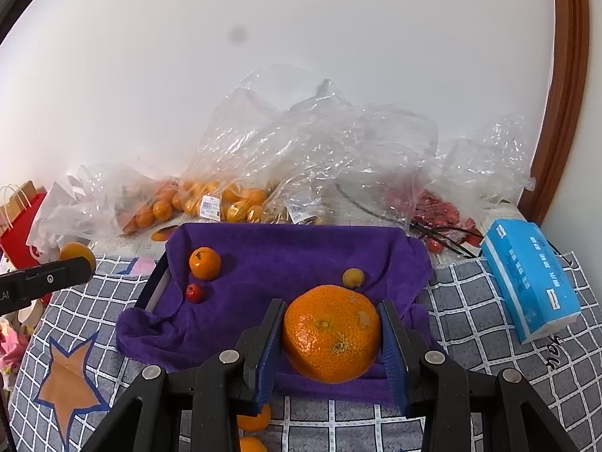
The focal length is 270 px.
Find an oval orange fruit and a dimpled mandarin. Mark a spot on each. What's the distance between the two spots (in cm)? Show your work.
Oval orange fruit: at (332, 336), depth ≈ 9.2 cm
Dimpled mandarin: at (206, 262), depth ≈ 30.6 cm
Offset across the image ≈ 15.8 cm
Depth offset = 30.6 − 9.2 = 21.4 cm
Total distance = √(offset across the image² + depth offset²) = √(15.8² + 21.4²) = 26.6 cm
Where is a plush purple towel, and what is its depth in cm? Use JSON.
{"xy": [268, 262], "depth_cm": 34.9}
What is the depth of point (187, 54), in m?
0.325
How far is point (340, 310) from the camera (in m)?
0.099
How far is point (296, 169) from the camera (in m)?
0.372
